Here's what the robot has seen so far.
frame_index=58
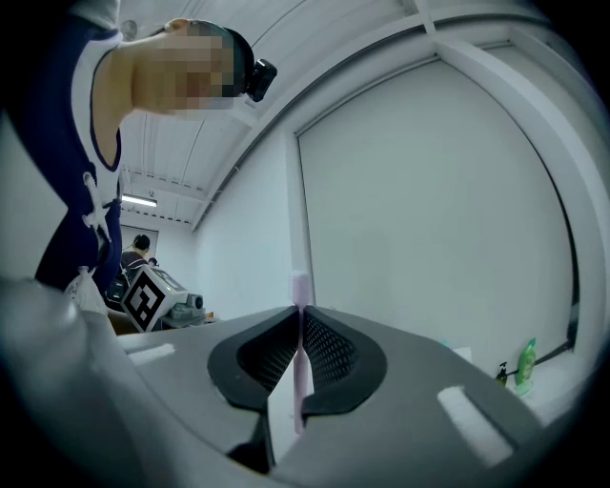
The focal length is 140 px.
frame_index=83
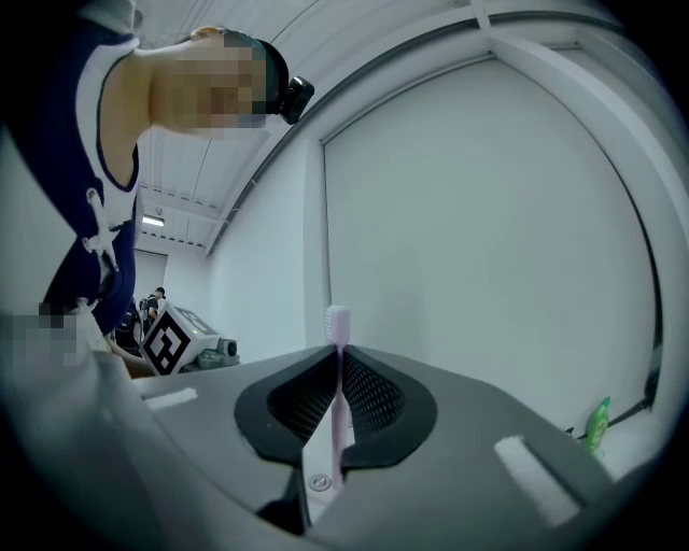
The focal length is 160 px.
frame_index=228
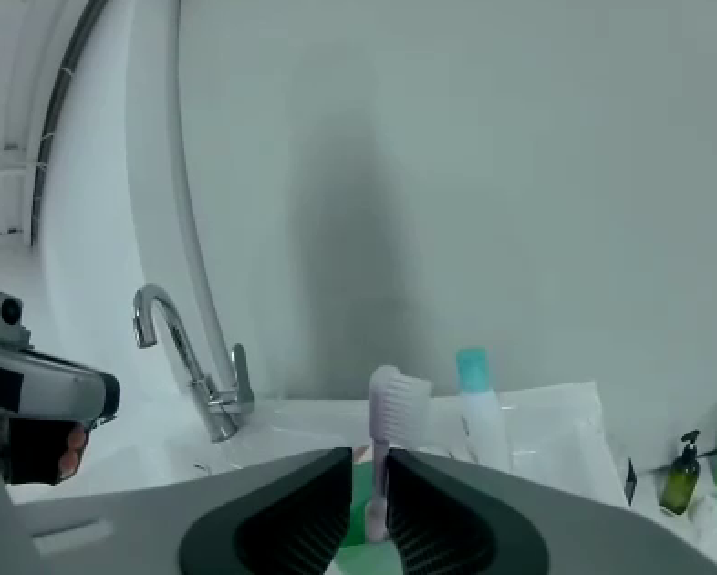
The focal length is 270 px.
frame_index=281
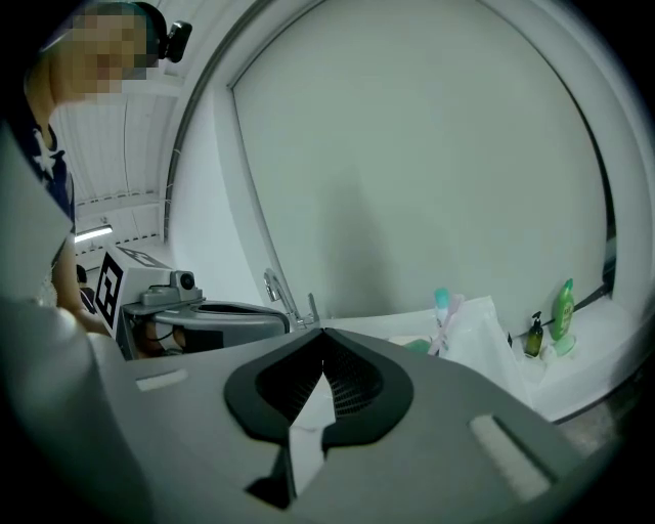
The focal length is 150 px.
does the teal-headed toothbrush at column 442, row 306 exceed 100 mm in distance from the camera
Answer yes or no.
yes
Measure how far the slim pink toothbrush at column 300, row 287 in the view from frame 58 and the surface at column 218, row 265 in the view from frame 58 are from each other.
roughly 2018 mm
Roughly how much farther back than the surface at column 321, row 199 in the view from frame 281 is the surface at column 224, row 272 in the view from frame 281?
278 mm farther.
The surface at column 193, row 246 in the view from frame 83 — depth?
3150 mm or so.
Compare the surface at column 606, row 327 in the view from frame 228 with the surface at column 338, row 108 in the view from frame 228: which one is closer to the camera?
I'd say the surface at column 606, row 327 in the view from frame 228.
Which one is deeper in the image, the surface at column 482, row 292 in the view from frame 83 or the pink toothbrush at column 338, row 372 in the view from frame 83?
The surface at column 482, row 292 in the view from frame 83 is further.
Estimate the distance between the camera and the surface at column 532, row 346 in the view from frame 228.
Around 386 mm.
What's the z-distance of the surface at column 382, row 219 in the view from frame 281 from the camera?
It's roughly 480 mm from the lens.
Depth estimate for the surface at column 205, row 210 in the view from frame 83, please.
About 2039 mm from the camera.
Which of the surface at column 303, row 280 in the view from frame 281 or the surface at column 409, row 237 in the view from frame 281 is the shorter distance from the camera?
The surface at column 409, row 237 in the view from frame 281 is closer to the camera.
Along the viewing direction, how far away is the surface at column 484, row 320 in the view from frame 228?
It's about 415 mm away.
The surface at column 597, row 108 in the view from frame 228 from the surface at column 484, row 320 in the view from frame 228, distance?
Looks like 376 mm.
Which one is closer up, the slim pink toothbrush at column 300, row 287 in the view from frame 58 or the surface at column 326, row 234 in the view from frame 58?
Going with the slim pink toothbrush at column 300, row 287 in the view from frame 58.
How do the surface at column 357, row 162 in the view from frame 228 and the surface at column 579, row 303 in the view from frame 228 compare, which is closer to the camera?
Closer: the surface at column 579, row 303 in the view from frame 228
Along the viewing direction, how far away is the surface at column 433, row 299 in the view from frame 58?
Maybe 471 mm.
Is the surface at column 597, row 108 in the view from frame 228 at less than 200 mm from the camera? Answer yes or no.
no
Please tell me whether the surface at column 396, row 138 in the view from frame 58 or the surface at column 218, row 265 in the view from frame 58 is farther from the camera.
The surface at column 218, row 265 in the view from frame 58 lies farther out.
